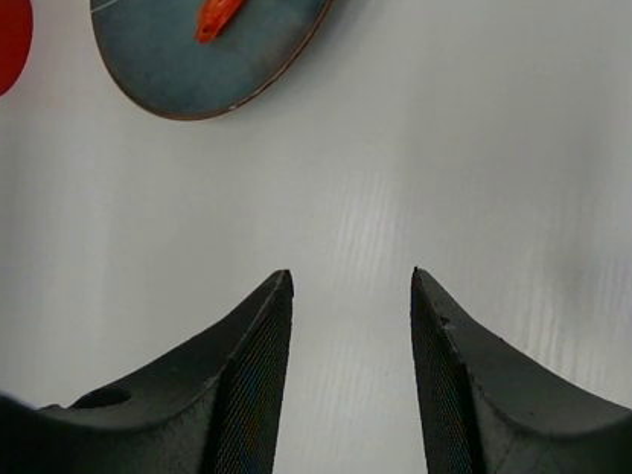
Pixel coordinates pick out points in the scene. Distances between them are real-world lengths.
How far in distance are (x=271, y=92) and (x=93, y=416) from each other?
0.986 ft

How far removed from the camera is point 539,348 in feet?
0.856

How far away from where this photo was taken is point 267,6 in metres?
0.337

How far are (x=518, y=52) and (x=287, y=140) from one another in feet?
0.449

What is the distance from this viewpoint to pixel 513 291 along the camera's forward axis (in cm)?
26.7

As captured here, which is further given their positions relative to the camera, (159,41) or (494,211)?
(159,41)

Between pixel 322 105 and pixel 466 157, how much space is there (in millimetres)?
90

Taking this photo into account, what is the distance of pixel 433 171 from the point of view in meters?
0.290

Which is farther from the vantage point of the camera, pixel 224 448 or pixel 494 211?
pixel 494 211

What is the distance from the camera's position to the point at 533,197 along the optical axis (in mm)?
262

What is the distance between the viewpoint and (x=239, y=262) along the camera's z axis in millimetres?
360

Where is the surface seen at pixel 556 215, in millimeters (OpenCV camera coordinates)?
(106, -9, 256)

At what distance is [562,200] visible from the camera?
0.835ft

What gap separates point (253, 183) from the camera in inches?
13.95

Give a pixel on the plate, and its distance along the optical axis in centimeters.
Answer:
[172,41], 37.9 centimeters

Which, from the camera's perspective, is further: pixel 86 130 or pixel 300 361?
pixel 86 130

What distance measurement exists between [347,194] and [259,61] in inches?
3.58

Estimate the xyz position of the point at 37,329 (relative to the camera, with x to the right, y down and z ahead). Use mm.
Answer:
(-212, 70, 476)
